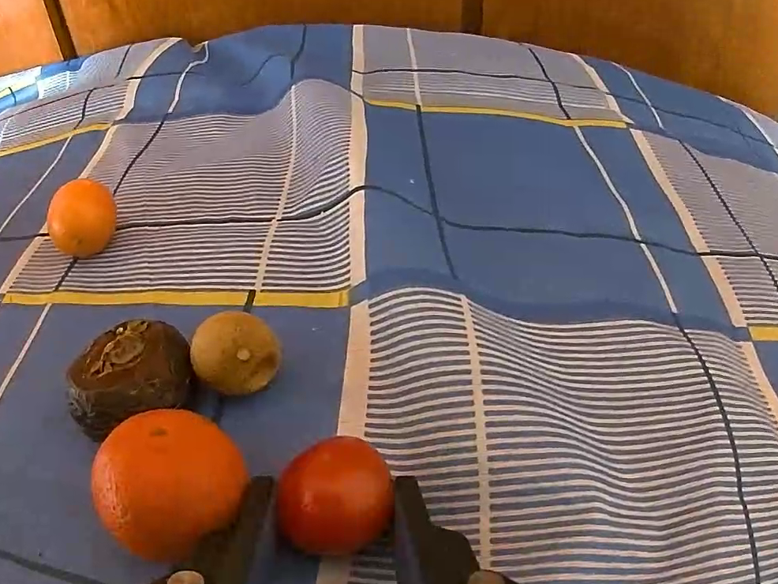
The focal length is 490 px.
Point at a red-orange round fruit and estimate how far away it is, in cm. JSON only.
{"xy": [334, 494], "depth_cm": 10.5}
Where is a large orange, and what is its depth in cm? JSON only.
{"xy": [168, 482], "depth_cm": 9.9}
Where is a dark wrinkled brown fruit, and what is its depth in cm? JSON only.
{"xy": [129, 376], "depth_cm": 13.0}
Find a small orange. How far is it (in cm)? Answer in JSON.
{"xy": [81, 218], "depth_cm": 18.3}
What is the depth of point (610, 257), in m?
0.174
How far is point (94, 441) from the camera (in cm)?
14.0
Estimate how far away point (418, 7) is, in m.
0.327
